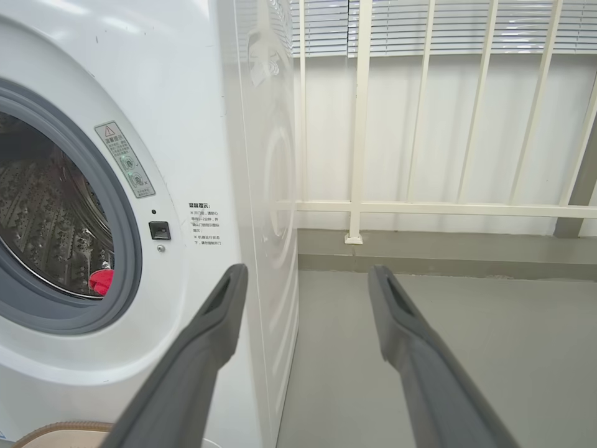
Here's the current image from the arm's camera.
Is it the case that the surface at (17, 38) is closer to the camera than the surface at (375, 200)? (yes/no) yes
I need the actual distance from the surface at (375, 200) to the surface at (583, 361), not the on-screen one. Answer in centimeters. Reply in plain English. I'd say 89.5 centimetres.
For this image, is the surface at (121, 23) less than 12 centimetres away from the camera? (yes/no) no
